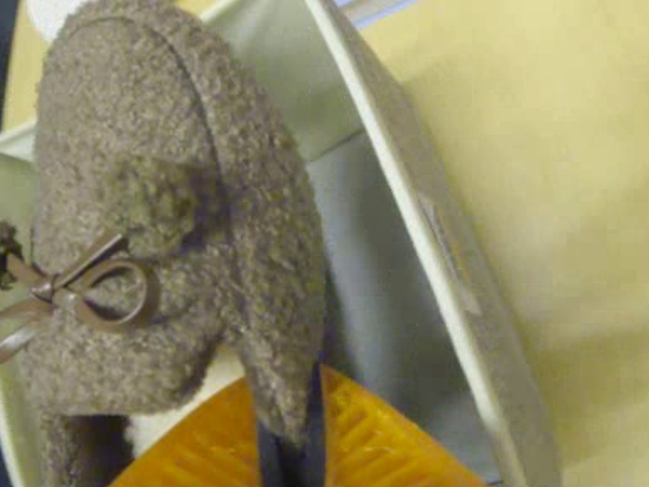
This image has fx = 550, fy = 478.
which one closer to camera, the point at column 638, row 112 or the point at column 204, row 447?

point at column 204, row 447

Could you check if the point at column 370, row 422 is closer to the camera than 8cm?

No.

Compute the depth of the point at column 550, row 34 in camera coordinates. Give it in cm. Number only.

30.2

When you look at this photo, can you tell me which of the two, the point at column 370, row 164 or the point at column 270, row 29, is positioned farther away from the camera that took it?

point at column 370, row 164

